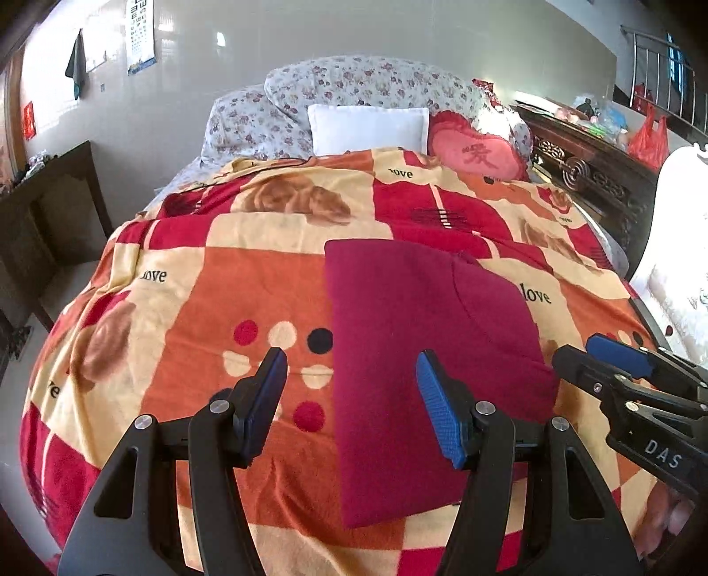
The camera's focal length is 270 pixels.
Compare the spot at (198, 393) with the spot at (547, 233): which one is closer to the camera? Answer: Comparing the spot at (198, 393) and the spot at (547, 233), the smaller distance from the camera belongs to the spot at (198, 393).
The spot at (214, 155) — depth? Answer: From where the picture was taken, the spot at (214, 155) is about 87.8 cm away.
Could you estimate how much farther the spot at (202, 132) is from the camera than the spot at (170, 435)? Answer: In this image, the spot at (202, 132) is behind the spot at (170, 435) by roughly 101.2 cm.
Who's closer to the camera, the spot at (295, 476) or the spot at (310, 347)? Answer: In the comparison between the spot at (295, 476) and the spot at (310, 347), the closer to the camera is the spot at (295, 476).
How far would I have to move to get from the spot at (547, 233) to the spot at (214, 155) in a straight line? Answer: The 3D distance between the spot at (547, 233) and the spot at (214, 155) comes to 113.4 cm.
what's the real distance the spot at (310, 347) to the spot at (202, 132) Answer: The distance separating the spot at (310, 347) and the spot at (202, 132) is roughly 138.4 cm.
